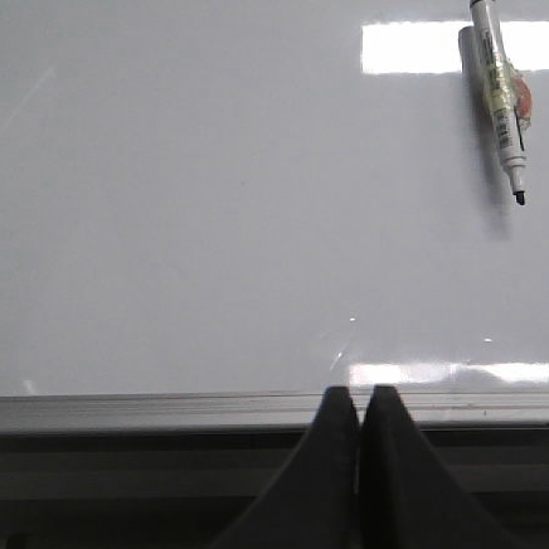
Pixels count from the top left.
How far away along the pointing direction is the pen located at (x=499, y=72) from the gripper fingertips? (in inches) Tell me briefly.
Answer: 11.0in in the pointing direction.
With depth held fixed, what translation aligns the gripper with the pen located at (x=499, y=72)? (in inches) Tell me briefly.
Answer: You'd go 3.3in to the right and 1.7in up.
